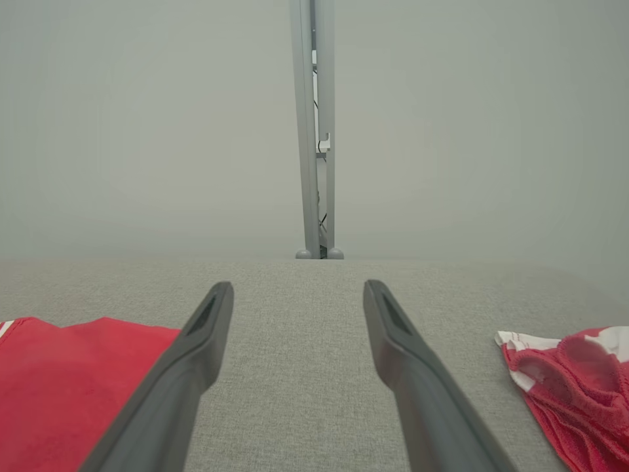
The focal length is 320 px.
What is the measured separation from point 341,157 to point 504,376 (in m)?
0.532

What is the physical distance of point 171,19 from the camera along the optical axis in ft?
2.069

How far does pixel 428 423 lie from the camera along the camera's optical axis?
0.211 ft

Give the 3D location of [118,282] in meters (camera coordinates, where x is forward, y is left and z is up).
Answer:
(0.436, 0.276, -0.064)

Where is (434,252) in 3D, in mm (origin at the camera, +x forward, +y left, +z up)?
(766, -275, -39)

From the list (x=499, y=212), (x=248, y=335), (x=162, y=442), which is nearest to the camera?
(x=162, y=442)

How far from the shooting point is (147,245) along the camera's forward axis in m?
0.813

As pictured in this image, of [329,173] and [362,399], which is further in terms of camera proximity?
[329,173]

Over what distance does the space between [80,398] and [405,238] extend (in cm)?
67.4

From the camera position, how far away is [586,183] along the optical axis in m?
0.677

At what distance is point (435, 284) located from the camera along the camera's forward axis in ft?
1.330

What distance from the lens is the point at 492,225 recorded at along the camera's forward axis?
28.72 inches

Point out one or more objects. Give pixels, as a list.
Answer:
- crumpled red-and-white cloth (609, 387)

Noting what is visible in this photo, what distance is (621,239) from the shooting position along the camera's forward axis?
711 mm

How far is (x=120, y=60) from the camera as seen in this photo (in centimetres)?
66.1

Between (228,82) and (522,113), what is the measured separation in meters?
0.572

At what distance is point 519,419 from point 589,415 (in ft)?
0.141

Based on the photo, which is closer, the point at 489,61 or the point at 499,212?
the point at 489,61
